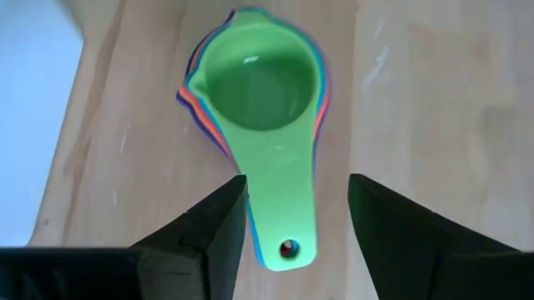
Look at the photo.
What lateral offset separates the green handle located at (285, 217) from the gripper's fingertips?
left 2 millimetres
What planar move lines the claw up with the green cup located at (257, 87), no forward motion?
left 17 millimetres, then up 19 millimetres
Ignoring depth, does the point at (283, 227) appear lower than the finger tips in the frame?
yes
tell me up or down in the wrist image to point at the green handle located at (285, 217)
down
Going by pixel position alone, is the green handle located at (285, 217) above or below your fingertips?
below
